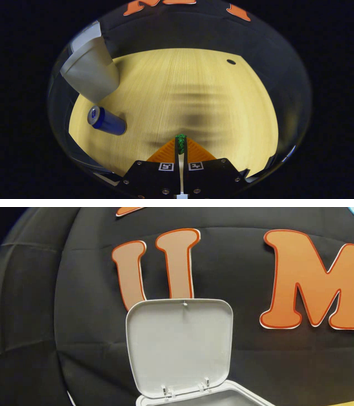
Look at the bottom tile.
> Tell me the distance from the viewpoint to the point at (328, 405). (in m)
The point at (328, 405) sits about 0.381 m away.
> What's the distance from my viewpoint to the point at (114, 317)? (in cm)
The point at (114, 317) sits about 60.0 cm away.
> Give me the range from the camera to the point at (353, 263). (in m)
It's about 0.313 m away.
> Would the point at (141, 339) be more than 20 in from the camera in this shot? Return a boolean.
false
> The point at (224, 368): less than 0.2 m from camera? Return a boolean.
false
